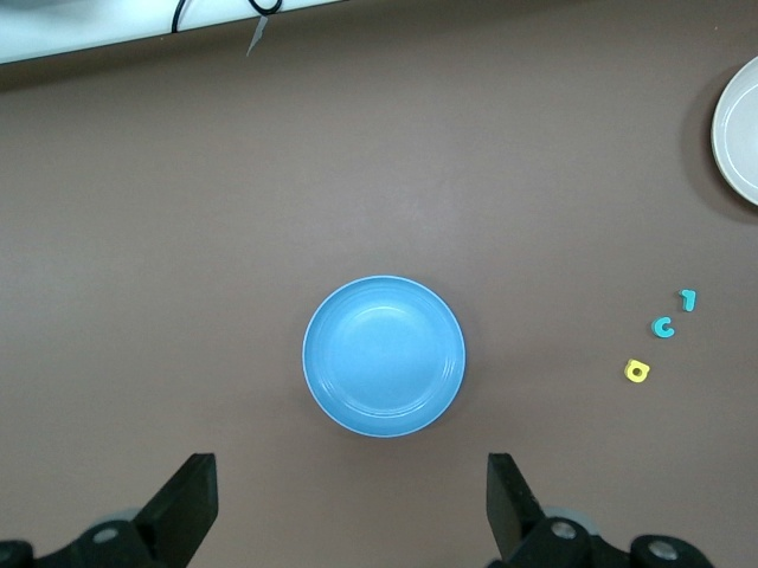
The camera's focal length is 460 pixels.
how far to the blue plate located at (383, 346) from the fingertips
About 40.8 centimetres.

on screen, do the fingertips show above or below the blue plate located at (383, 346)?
Below.

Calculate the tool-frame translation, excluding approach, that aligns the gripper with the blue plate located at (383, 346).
Right: 1.0 centimetres, then down: 4.4 centimetres.

